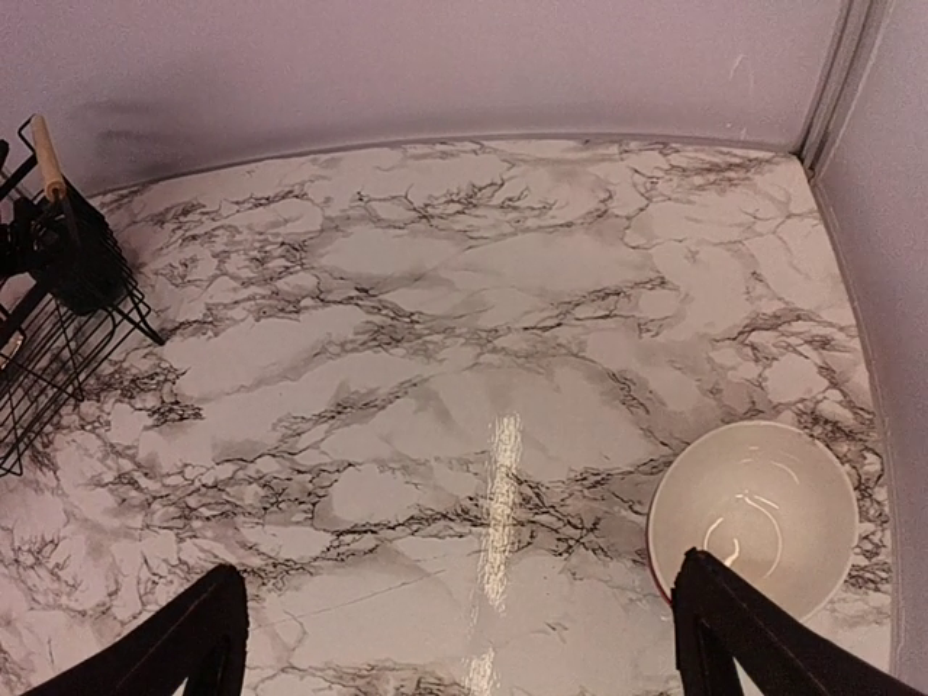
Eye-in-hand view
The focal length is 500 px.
> Which way, left or right, should the robot turn its wrist to bring the handle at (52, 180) to the middle of the picture?
left
> Would pushing the handle toward the gripper mean moving it rightward in the camera's view?
yes
